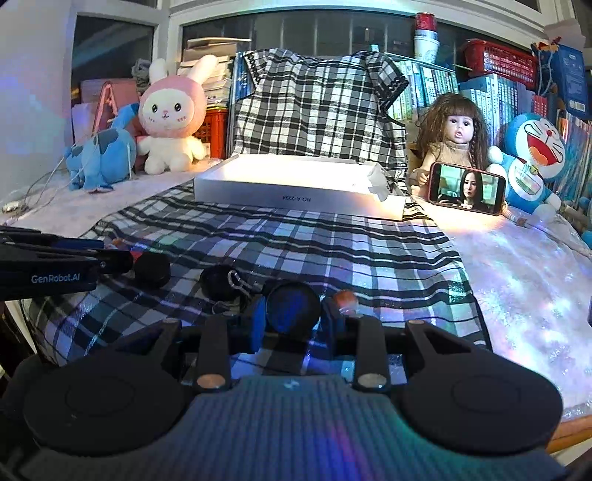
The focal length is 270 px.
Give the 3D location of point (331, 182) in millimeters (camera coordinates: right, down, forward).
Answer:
(73, -99, 508)

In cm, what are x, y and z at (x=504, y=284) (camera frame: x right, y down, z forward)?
(22.6, 5.3, 22.7)

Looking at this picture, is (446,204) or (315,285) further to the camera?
(446,204)

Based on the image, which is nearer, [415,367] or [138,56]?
[415,367]

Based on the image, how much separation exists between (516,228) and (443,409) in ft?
1.59

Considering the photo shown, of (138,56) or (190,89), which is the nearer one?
(190,89)

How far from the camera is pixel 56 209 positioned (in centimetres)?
36.2

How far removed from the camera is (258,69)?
0.58 meters

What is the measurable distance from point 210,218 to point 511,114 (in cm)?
74.8

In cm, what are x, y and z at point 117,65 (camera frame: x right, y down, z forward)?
(-57.2, -55.2, 63.7)

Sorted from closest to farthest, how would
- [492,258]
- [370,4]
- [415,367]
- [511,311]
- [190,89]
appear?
1. [415,367]
2. [511,311]
3. [492,258]
4. [190,89]
5. [370,4]

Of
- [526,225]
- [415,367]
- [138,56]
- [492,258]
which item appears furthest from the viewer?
[138,56]

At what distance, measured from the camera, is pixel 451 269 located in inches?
8.97

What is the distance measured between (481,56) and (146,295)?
83.7cm

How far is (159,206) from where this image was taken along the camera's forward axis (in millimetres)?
365

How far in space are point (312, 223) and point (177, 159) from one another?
0.41 metres

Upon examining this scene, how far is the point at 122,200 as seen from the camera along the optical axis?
1.308ft

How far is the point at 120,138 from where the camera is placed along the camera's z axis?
0.48 m

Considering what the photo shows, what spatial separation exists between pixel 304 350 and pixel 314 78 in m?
0.60

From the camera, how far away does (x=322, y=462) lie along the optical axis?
0.03 metres

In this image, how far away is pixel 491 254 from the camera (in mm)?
285

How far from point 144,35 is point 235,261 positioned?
0.99 metres

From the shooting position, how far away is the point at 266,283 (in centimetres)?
21.4
